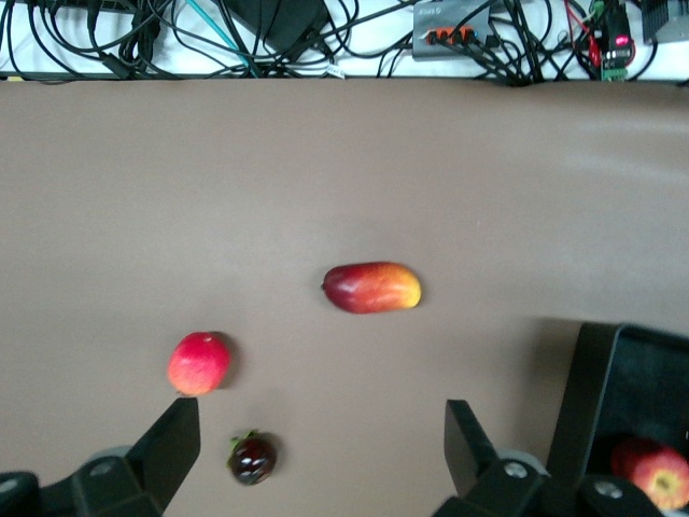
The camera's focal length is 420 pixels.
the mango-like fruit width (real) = 61 mm
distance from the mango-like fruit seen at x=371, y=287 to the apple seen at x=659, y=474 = 371 mm
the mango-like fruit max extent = 119 mm
